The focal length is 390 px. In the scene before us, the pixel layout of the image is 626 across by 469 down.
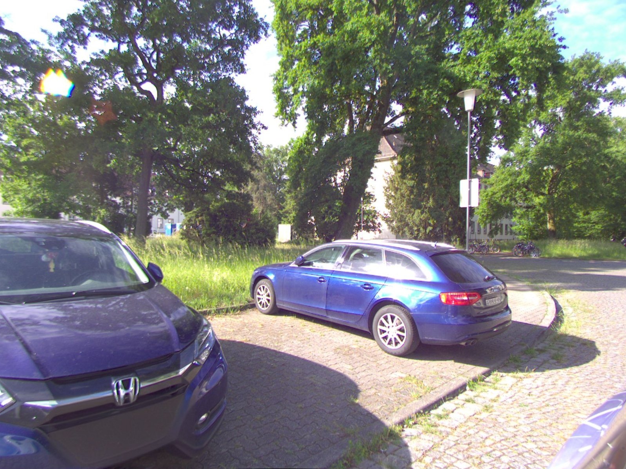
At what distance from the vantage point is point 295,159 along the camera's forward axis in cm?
2814

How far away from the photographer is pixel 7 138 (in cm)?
4088

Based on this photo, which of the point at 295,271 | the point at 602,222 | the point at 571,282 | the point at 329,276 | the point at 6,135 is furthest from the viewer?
the point at 602,222

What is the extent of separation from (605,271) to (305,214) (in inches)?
602

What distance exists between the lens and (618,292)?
1117cm

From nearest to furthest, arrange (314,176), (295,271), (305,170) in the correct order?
(295,271) < (314,176) < (305,170)

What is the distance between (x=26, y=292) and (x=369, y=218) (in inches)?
1696

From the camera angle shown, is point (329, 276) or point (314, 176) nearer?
point (329, 276)

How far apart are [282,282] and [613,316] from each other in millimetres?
6578

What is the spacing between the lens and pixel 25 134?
39.5 metres

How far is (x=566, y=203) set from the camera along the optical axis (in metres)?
46.5

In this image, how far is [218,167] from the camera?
81.0 ft

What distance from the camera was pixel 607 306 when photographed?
9170 millimetres

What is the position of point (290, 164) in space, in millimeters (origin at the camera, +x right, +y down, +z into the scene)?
(-1745, -5114, 29407)

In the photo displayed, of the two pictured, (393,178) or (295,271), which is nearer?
(295,271)

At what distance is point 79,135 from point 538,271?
22.8 metres

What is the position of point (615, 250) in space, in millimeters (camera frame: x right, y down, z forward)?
(22131, 1147, 30373)

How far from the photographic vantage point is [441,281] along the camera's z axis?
4941 mm

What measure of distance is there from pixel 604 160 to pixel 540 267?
3381 centimetres

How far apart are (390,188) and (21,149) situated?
133 feet

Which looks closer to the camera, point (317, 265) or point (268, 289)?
point (317, 265)

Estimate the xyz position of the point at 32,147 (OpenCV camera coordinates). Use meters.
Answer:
(-28.95, -8.66, 37.95)

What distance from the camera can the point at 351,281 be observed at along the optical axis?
18.8 feet
